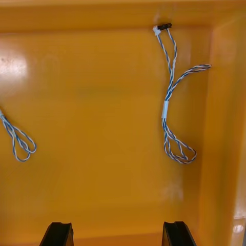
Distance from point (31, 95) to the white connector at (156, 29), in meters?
From the white connector at (156, 29) to point (31, 95) it is 0.15 m.

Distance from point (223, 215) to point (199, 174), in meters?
From point (199, 174) to point (223, 215) it is 0.06 m.

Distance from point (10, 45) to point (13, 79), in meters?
From point (13, 79) to point (10, 45) it is 0.03 m.

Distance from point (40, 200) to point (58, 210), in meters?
From point (58, 210) to point (40, 200) it is 0.03 m.

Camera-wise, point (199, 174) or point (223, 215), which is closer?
Looking at point (199, 174) and point (223, 215), what sits nearer the lens is point (223, 215).

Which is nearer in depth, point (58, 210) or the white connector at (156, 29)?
Comparing how far point (58, 210) and the white connector at (156, 29) are from the camera, the nearer is the white connector at (156, 29).

